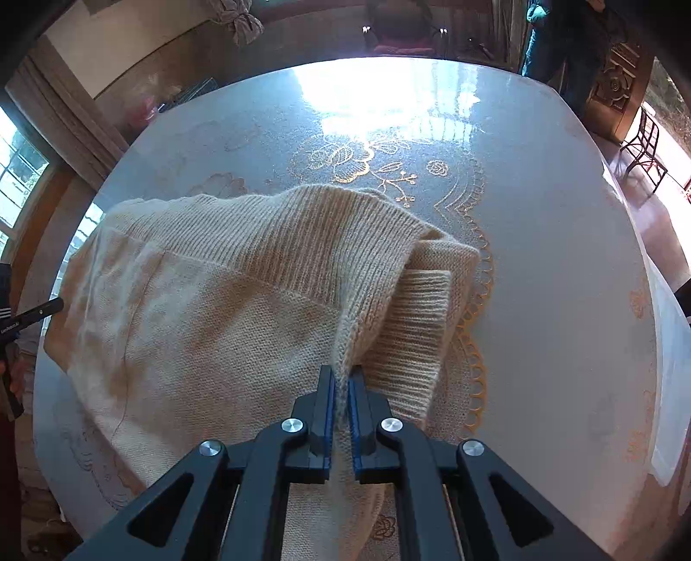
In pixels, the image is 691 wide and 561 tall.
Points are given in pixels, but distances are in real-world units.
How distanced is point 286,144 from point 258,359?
27.7cm

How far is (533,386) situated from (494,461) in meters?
0.13

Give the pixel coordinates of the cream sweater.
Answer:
(225,311)

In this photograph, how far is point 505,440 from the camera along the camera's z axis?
0.462 feet

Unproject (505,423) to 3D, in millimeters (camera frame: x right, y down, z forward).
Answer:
(117, 87, 146)

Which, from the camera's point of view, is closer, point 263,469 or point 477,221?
point 263,469

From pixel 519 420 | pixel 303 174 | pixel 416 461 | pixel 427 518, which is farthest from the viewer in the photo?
pixel 303 174

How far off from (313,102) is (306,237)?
0.32 m

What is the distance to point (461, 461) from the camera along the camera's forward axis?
6.3cm

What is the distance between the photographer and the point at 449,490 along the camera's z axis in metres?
0.06

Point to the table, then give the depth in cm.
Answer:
(561, 258), 17.6 cm

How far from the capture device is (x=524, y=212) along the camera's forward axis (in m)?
0.20

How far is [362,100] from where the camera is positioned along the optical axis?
0.31m

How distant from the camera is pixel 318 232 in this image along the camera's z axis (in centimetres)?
15.4

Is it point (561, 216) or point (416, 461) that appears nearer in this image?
point (416, 461)

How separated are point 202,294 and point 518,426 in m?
0.24

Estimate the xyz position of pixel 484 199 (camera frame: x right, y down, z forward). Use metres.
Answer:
(0.138, -0.096, 0.212)

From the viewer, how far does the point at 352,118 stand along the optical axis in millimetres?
291

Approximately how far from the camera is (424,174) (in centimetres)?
23.1
